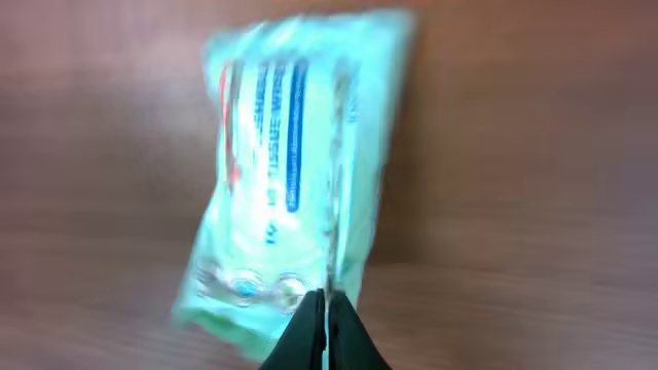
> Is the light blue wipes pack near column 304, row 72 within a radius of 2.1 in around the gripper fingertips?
no
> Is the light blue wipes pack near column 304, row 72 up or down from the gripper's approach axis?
up
